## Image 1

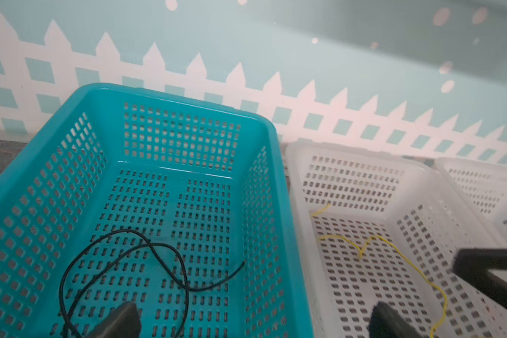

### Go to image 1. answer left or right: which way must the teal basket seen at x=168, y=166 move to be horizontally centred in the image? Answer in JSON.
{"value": "right"}

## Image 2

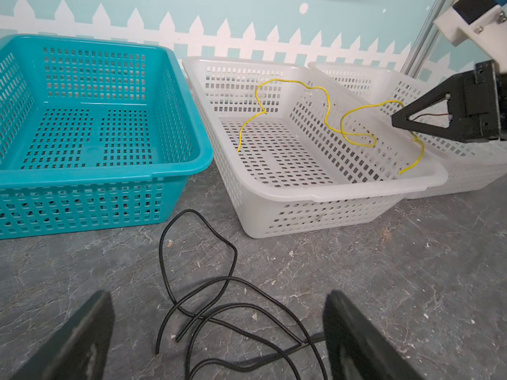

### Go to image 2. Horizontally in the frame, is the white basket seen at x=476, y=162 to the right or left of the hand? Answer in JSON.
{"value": "right"}

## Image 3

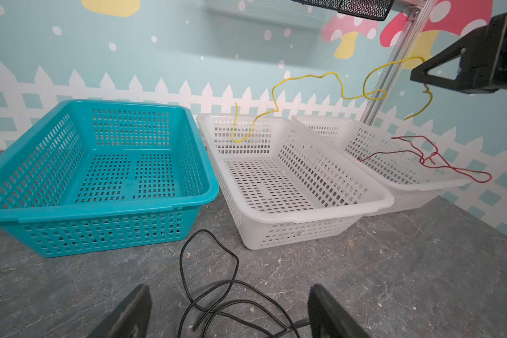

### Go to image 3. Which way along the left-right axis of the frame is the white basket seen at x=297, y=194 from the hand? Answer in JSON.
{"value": "right"}

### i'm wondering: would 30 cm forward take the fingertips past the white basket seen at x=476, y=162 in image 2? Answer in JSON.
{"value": true}

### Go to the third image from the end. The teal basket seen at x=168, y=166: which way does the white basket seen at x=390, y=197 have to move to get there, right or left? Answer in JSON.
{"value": "left"}

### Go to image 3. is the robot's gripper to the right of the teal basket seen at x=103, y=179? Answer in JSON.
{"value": true}

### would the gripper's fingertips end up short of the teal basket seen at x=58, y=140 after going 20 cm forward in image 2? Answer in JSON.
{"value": true}

